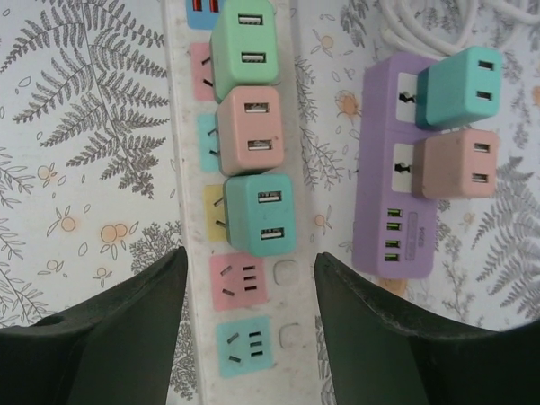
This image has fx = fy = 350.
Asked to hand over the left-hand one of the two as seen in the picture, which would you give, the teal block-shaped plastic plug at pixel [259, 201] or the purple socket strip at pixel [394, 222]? the teal block-shaped plastic plug
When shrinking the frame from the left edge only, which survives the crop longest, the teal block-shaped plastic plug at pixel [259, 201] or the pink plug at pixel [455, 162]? the pink plug
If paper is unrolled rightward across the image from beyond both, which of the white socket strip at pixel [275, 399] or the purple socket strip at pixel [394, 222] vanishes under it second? the purple socket strip
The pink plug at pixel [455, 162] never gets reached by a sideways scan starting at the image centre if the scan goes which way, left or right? left
